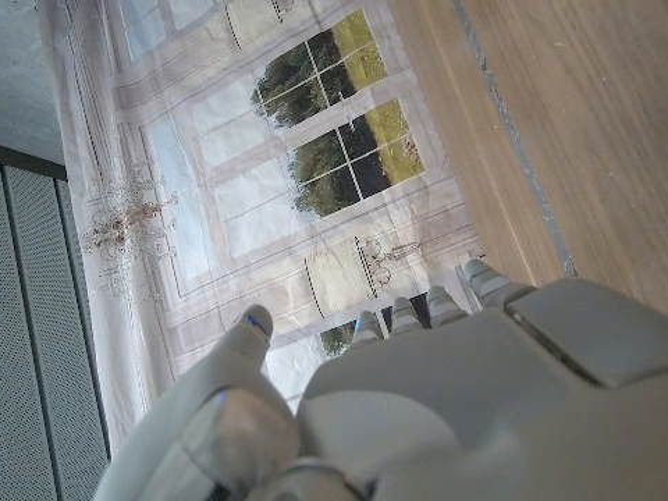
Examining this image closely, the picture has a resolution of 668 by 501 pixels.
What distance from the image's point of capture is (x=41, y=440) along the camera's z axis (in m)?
1.10

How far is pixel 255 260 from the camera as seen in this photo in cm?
62.0

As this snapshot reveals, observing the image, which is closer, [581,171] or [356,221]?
[581,171]

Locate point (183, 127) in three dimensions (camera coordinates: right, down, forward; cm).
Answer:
(-34.1, -25.5, 70.8)

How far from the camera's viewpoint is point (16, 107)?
1.18 metres

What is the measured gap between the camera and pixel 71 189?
0.75 m

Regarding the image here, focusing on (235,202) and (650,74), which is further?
(235,202)

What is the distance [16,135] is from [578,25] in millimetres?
1859

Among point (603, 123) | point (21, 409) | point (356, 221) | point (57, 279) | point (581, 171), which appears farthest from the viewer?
point (57, 279)

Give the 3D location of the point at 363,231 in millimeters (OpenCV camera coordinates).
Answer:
(56, -32, 580)

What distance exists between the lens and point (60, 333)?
50.36 inches

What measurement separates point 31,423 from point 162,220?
40.31 inches

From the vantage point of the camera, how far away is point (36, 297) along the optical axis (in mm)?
1251

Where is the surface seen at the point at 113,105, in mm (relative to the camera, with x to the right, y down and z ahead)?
(-539, -326, 768)

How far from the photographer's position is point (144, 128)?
0.74 meters

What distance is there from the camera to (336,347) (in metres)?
0.56

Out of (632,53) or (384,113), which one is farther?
(384,113)

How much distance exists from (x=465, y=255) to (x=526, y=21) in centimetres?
36.3

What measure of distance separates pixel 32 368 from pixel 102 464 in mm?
439

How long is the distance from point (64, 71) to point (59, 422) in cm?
113.9

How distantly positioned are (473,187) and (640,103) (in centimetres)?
31.8

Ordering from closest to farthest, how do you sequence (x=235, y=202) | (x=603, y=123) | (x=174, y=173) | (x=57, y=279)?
(x=603, y=123)
(x=235, y=202)
(x=174, y=173)
(x=57, y=279)

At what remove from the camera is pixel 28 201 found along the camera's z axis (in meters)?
1.35
